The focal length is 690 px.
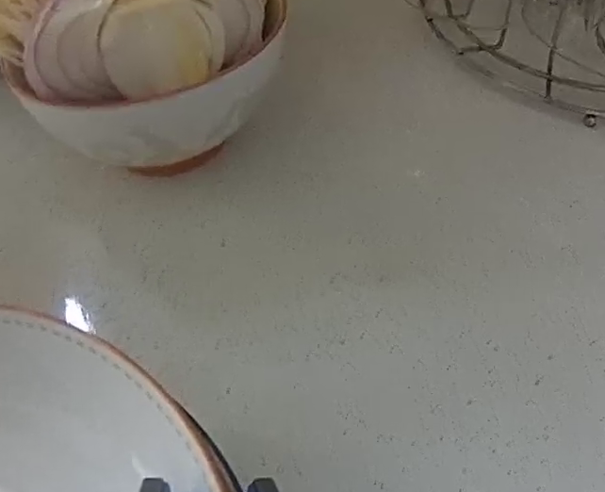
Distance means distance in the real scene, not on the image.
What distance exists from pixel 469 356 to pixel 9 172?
22.4 centimetres

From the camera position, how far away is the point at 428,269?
10.40 inches

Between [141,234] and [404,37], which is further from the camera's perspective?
[404,37]

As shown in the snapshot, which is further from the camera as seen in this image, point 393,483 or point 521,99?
point 521,99

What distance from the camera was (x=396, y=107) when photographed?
325 millimetres

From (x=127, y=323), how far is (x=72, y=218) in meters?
0.065

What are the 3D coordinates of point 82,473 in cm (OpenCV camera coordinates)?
(-5.9, 6.1, 17.4)

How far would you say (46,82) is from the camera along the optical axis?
23.0cm

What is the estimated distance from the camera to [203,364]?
241 mm

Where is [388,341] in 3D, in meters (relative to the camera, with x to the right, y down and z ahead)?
(0.031, 0.033, 0.244)

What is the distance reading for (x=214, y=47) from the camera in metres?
0.236

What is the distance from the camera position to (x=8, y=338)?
0.576ft

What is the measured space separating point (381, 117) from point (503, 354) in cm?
13.2

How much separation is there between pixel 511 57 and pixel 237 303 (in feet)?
0.649

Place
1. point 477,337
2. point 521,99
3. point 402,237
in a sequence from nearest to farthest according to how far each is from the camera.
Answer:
point 477,337
point 402,237
point 521,99

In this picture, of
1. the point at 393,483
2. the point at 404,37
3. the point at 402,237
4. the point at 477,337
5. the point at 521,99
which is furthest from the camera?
the point at 404,37

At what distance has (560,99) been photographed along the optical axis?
12.80 inches

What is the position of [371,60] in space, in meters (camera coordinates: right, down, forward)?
(0.037, -0.095, 0.349)

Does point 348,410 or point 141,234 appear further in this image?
point 141,234

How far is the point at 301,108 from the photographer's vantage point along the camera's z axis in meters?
0.327

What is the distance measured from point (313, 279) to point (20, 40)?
0.151 metres

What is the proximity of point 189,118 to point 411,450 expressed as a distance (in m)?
0.139

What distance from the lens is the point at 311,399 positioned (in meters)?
0.231
